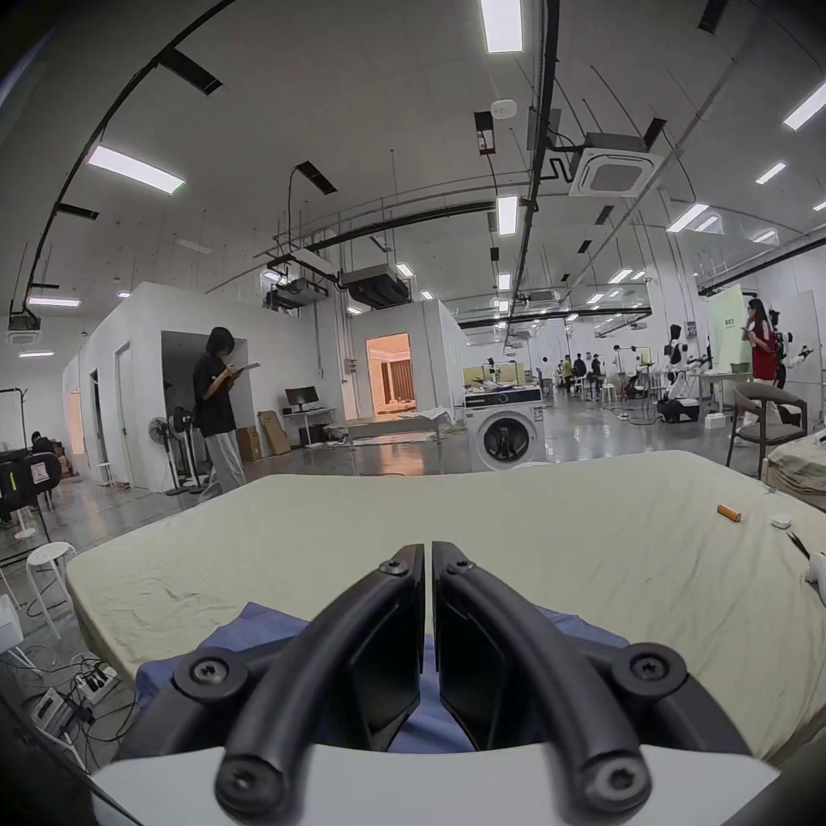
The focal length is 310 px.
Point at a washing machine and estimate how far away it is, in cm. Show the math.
Pixel: (505, 420)
Edge pixels: (467, 433), (543, 425)
Apparent span = √((543 - 467)² + (433 - 425)²) = 76 px
Physical span ≈ 58.6 cm
Distance = focal length · physical span / apparent span = 310 · 58.6 / 76 = 239.0 cm
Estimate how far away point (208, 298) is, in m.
4.284
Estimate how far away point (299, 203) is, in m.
5.288
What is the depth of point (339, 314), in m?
7.095
